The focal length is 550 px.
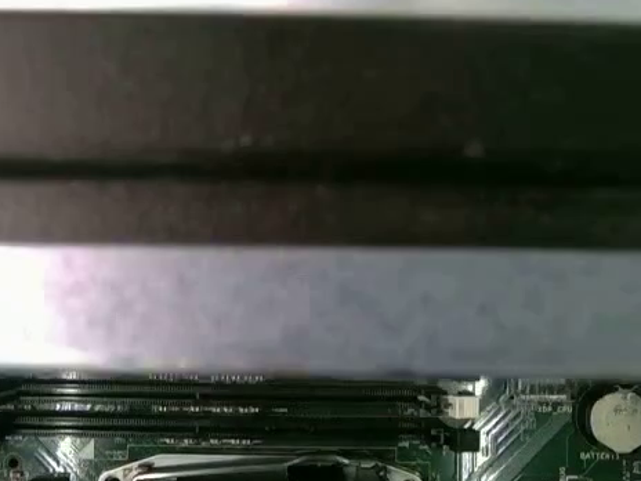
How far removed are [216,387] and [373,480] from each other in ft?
0.19

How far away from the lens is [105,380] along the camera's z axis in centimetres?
16.7

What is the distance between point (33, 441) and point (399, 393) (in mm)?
117

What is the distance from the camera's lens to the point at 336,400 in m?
0.17

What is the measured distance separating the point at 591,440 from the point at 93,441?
159mm

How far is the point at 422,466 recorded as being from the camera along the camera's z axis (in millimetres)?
173

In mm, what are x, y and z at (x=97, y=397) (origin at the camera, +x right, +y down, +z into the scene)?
(-71, 50, 166)

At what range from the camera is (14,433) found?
0.535 feet

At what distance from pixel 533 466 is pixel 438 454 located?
0.03m

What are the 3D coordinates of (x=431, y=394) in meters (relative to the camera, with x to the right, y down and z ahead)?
(0.034, 0.048, 0.170)

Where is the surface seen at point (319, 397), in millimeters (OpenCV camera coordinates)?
(0, 49, 168)

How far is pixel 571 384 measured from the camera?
179 millimetres

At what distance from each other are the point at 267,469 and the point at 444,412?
0.06 metres

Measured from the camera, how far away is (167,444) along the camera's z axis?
0.547ft

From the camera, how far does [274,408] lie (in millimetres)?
170

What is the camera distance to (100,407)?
0.545 feet

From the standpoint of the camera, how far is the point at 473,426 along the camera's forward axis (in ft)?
0.58

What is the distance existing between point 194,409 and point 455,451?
0.262ft
